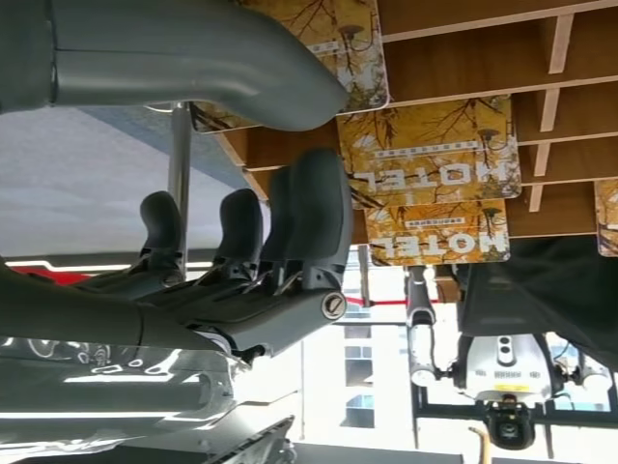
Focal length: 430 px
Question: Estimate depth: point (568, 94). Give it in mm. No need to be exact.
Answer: 157 millimetres

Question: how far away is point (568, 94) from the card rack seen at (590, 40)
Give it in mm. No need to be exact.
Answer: 24 millimetres

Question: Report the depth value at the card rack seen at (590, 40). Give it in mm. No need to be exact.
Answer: 136 millimetres

